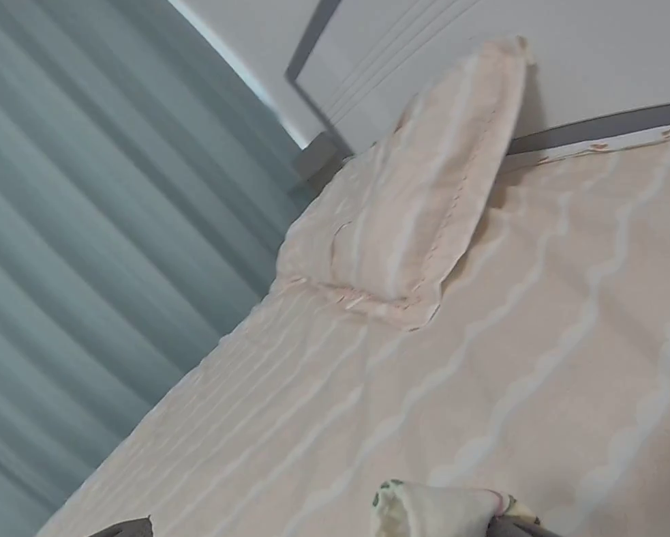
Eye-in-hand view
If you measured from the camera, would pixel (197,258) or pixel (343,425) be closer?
Pixel (343,425) sits closer.

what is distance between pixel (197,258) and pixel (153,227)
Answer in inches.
7.6 in or so.

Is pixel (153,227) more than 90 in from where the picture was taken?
No.

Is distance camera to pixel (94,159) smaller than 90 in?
Yes.

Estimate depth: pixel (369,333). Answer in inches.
15.9 in, roughly.

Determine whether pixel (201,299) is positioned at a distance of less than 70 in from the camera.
Yes.

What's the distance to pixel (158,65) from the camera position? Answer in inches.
Pixel (158,65) sits about 46.5 in away.

